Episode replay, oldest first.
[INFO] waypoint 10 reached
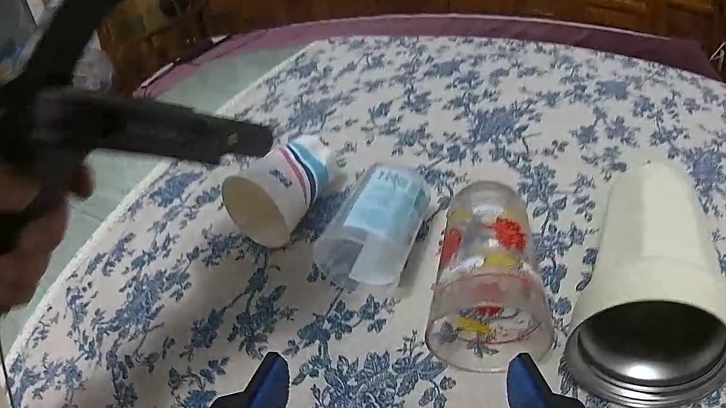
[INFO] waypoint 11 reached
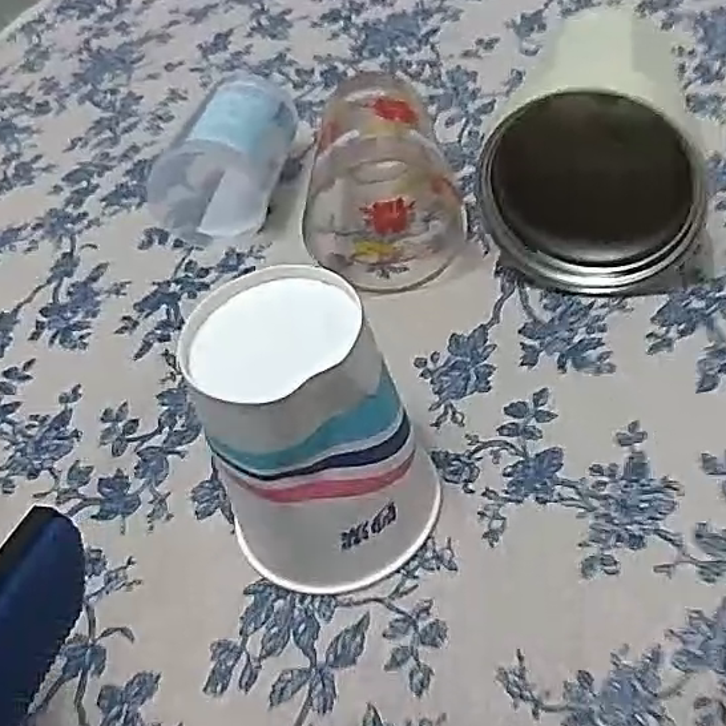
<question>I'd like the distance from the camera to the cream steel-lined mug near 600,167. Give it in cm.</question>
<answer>Maybe 32.9 cm.</answer>
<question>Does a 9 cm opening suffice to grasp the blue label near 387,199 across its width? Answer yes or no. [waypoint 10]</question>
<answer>Yes</answer>
